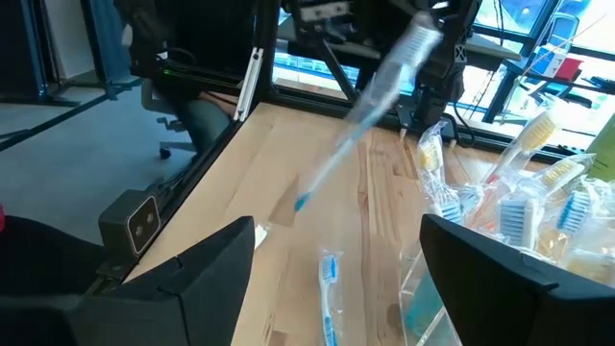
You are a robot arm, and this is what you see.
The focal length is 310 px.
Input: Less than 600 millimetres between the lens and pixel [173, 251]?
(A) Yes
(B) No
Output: A
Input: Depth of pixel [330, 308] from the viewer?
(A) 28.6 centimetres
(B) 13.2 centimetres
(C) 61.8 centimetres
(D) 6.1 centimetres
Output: A
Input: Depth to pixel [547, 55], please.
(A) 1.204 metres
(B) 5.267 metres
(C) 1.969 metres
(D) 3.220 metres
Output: C
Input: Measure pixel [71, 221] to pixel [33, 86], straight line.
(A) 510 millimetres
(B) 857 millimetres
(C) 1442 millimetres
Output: C
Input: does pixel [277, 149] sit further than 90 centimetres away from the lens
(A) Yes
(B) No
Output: B
